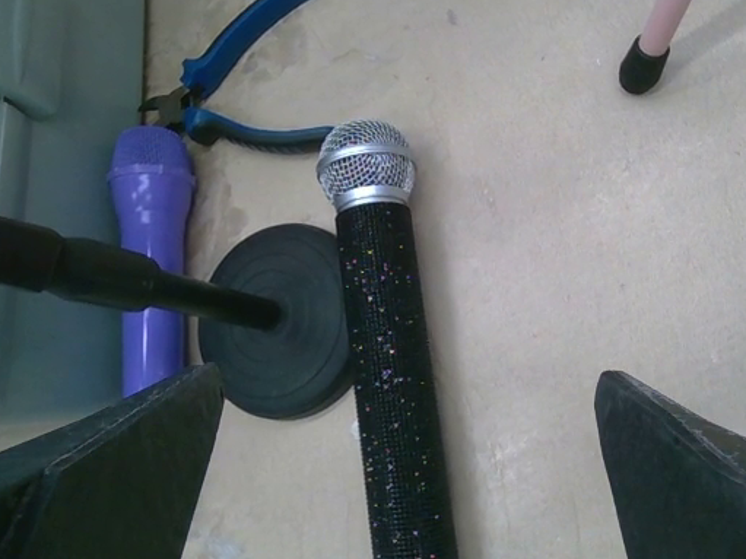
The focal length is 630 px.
Determine if the end effector, advanced 9.4 inches along its pointing direction, would still be short of the black-silver microphone located at column 364, row 167. Write 1 for yes and 0 for no.
0
Is the gap between the fingertips and the purple mic located at column 149, row 177 smaller than 5 inches? Write 1 for yes and 0 for no.
0
Could you tell me how far to the left or right the black-silver microphone located at column 364, row 167 is from the fingers?
1.1 inches to the left.
